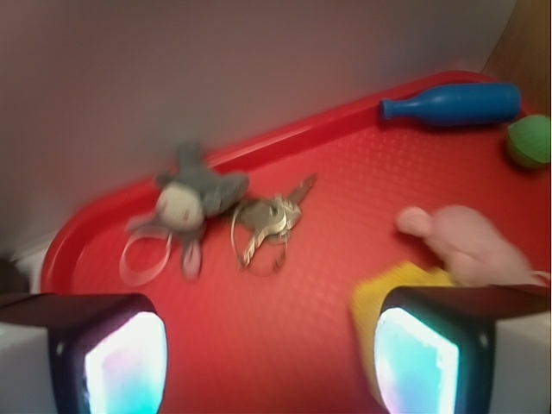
Query: How far apart are the spot at pixel (292, 46) and the spot at pixel (119, 232) in real space, point to point (inches)? Digits only.
Result: 7.3
Query: The spot at pixel (477, 170) to the spot at pixel (192, 190), how far (inches)? Digits only.
Result: 8.5
Query: What's the depth to the spot at pixel (242, 180) (inches)? Digits only.
Result: 7.8
Query: What's the range from the camera to the spot at pixel (192, 190) (inches)? Digits only.
Result: 7.5
Query: Is the spot at pixel (500, 167) less than 4 inches out from the lens?
Result: No
Query: Which is at less depth: the spot at pixel (292, 46) or the spot at pixel (477, 170)?
Result: spot at pixel (292, 46)
Query: Judge whether the spot at pixel (142, 20) lies more than 2 inches away from the camera.
Result: Yes
